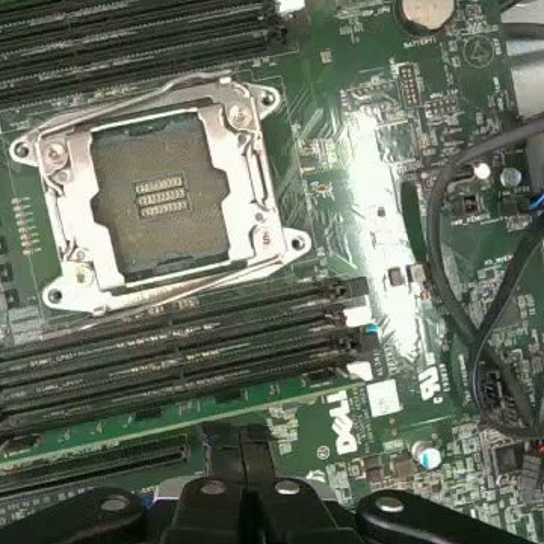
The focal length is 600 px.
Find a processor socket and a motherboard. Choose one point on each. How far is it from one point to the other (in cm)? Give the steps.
Processor socket: pixel (156, 177), depth ≈ 22.3 cm
Motherboard: pixel (85, 213), depth ≈ 22.4 cm
Offset across the image ≈ 3.0 cm
Depth offset = 22.4 − 22.3 = 0.1 cm
Straight-line distance = √(offset across the image² + depth offset²) = √(3.0² + 0.1²) = 3.0 cm
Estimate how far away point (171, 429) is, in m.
0.225
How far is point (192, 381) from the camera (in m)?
0.229
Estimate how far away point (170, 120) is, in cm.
22.3
